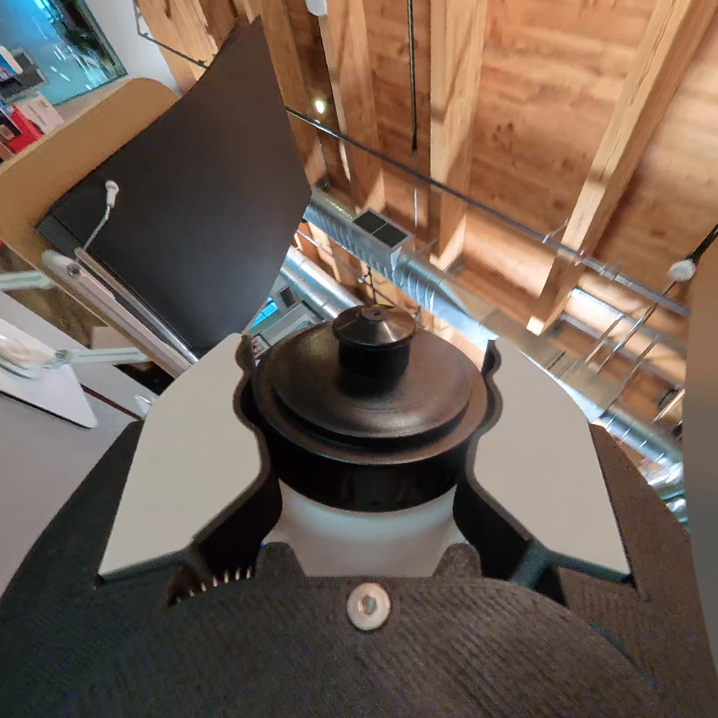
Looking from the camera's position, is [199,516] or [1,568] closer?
[199,516]

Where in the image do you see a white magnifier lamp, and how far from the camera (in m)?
(16, 350), 0.448 m

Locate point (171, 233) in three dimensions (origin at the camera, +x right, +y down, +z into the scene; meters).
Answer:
(-0.219, -0.147, 0.435)

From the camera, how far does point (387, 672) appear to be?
0.043 m

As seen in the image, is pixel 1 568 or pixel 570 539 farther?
pixel 1 568

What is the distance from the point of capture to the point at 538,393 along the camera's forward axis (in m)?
0.093

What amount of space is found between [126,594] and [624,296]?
353.6 centimetres

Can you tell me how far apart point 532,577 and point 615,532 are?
1.7 centimetres

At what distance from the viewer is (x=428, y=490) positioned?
0.091 meters

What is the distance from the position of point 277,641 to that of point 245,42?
2.196 ft

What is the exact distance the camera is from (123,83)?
1.175 ft

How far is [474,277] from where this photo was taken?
404.4cm

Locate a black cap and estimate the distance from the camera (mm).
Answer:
[363,401], 93 mm

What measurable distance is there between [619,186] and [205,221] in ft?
8.570

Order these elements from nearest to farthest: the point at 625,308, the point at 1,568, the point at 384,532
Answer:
1. the point at 384,532
2. the point at 1,568
3. the point at 625,308

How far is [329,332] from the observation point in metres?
0.117

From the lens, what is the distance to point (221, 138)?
0.480m

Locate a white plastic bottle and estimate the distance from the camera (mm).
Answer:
[363,531], 95 mm

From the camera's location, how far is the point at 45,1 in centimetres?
518.8

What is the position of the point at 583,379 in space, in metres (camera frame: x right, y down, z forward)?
(1.734, 0.161, 2.670)
